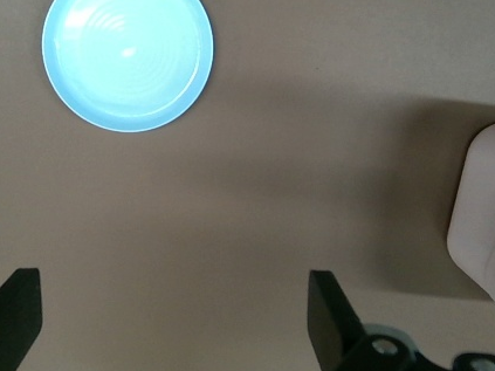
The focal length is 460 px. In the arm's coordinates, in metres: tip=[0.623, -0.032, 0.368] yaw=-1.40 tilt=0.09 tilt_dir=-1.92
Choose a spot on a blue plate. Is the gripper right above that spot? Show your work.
Blue plate: at (126, 46)
Going straight down, the gripper lands at: (168, 135)
Gap right in the picture ≈ -0.043 m
Gap up in the picture ≈ 0.104 m
Picture right, in the arm's axes = (cos(yaw), sin(yaw)) = (cos(-1.40), sin(-1.40)) = (0.170, -0.985)
Picture up, in the arm's axes = (-sin(yaw), cos(yaw)) = (0.985, 0.170)
Move = gap right × picture right + gap up × picture up = -0.043 × (0.170, -0.985) + 0.104 × (0.985, 0.170) = (0.095, 0.060) m
Target = tip + move = (0.623, -0.032) + (0.095, 0.060) = (0.718, 0.028) m
Length of the move = √(0.095² + 0.060²) = 0.112 m
Lined up (within 0.02 m)? 0.112 ≥ 0.02, so no
